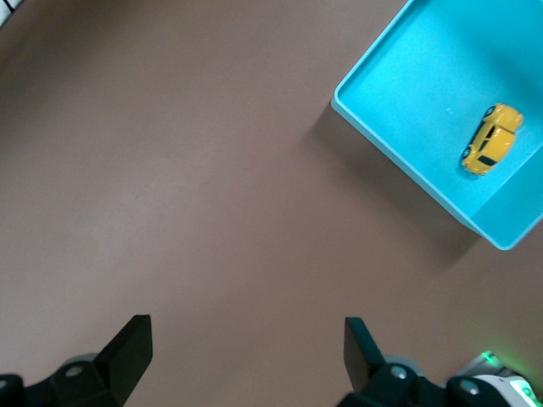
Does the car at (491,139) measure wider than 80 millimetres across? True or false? False
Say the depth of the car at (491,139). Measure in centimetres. It's about 47.7 centimetres away.
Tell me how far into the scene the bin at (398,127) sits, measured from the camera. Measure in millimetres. Its depth is about 508 millimetres.
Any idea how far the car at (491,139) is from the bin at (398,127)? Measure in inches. That's roughly 5.2 inches.
